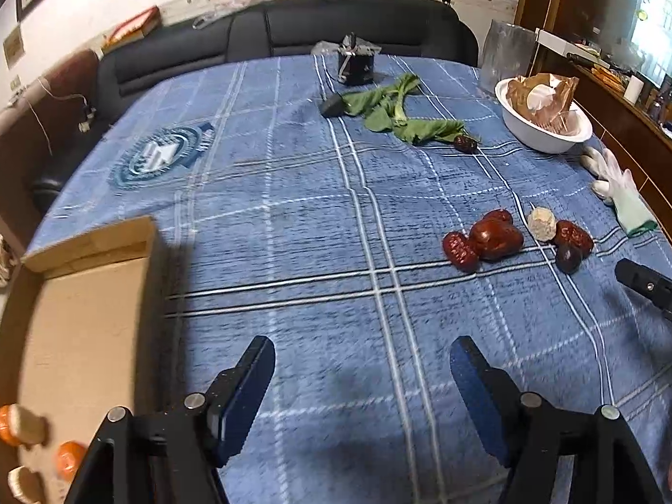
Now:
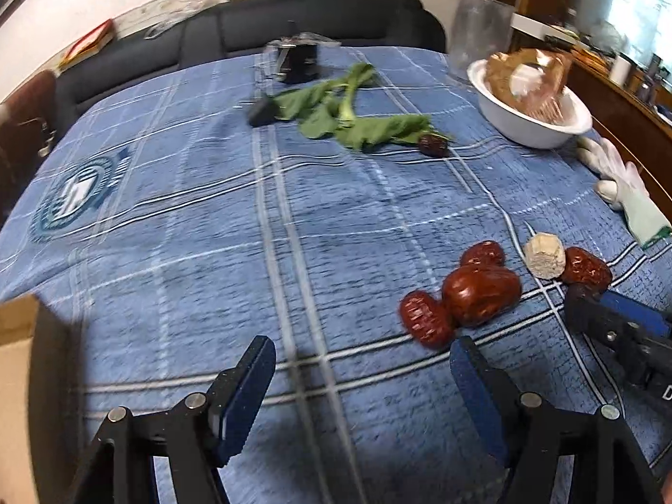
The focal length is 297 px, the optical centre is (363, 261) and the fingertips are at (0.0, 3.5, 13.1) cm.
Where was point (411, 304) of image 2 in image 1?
[450, 238]
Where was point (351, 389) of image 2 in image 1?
[410, 290]
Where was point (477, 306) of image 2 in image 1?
[493, 242]
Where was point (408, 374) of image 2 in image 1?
[447, 285]
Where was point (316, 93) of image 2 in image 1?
[375, 96]
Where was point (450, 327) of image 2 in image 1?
[475, 256]
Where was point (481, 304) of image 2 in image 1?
[496, 241]
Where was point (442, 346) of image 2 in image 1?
[470, 270]
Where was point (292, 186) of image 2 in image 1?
[366, 162]
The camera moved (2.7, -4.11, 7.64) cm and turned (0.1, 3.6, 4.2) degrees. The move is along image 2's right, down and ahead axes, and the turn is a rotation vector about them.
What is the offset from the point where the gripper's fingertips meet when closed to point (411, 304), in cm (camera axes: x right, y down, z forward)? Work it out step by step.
In image 1: (450, 238)
Lens distortion: small
Corrected for the turn = (450, 238) rotated by (-0.1, -3.6, -4.2) degrees = (428, 233)
Shift in y = 233 - 304 = -71 px
Pixels from centre = 233 - 261 = -28 px
Depth = (focal length * move down - pixels from centre * move ahead) / shift = (297 * (-4.11) - (-28) * 7.64) / (-71) = (-1220.67 - (-213.92)) / (-71) = -1006.75 / (-71) = 14.2 cm
Right of the camera = (x - centre x) * depth / focal length = (411 - 363) * 14.2 / 297 = 2.3 cm
Down from the camera = (y - centre y) * depth / focal length = (304 - 261) * 14.2 / 297 = 2.1 cm
From the fingertips = (right, down, depth) - fingertips = (2.3, 2.1, 14.2) - (0.0, 3.5, 13.1) = (2.3, -1.4, 1.1) cm
Between the fingers? maybe
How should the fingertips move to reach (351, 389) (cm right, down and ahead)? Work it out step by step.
In image 1: (410, 290)
Lens distortion: too large to triangulate
Estimated depth ≈ 12.7 cm
Right of the camera ≈ -0.6 cm
Down from the camera ≈ 5.9 cm
From the fingertips = (right, down, depth) - fingertips = (-0.6, 5.9, 12.7) - (0.0, 3.5, 13.1) = (-0.6, 2.4, -0.4) cm
Between the fingers? no
